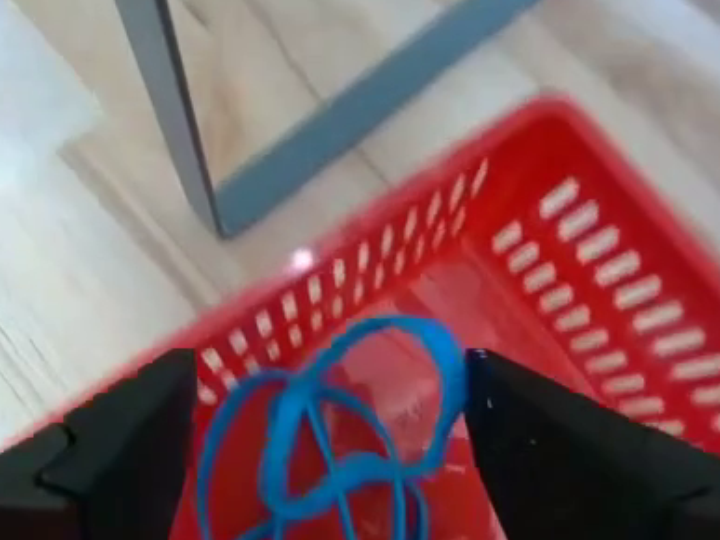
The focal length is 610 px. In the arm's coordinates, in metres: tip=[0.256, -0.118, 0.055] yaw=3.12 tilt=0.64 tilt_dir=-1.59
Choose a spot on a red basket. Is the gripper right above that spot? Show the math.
Red basket: pixel (525, 246)
Where the gripper would land: (310, 395)
Error right in the image: about 0.059 m
Error up in the image: about 0.038 m
Image right, in the arm's axes = (cos(yaw), sin(yaw)) = (cos(3.12), sin(3.12)) = (-1.000, 0.022)
Image up, in the arm's axes = (-sin(yaw), cos(yaw)) = (-0.022, -1.000)
Move = error right * image right + error up * image up = 0.059 * (-1.000, 0.022) + 0.038 * (-0.022, -1.000) = (-0.060, -0.037) m
Target = tip + move = (0.256, -0.118) + (-0.060, -0.037) = (0.196, -0.155) m
Length of the move = sqrt((-0.060)^2 + (-0.037)^2) = 0.070 m
Lined up (within 0.02 m)? 0.070 >= 0.02, so no
